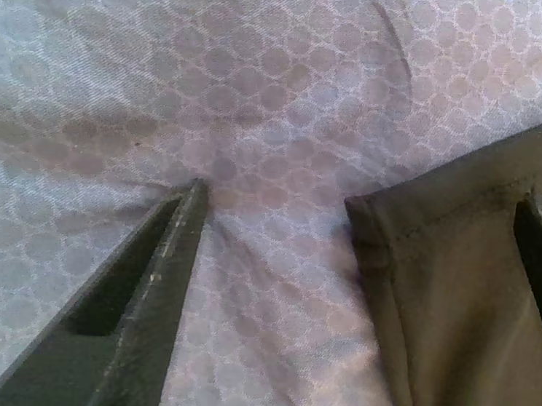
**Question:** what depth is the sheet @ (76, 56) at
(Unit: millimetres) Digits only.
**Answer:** 90

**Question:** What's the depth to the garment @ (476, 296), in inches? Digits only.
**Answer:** 4.9

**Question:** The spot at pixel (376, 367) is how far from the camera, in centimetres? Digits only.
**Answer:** 12.3

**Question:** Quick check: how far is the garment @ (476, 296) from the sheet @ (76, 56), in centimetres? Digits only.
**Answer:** 11.1

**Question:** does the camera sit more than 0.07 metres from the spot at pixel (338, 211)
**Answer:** Yes

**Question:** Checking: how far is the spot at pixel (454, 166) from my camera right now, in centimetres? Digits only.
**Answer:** 11.6

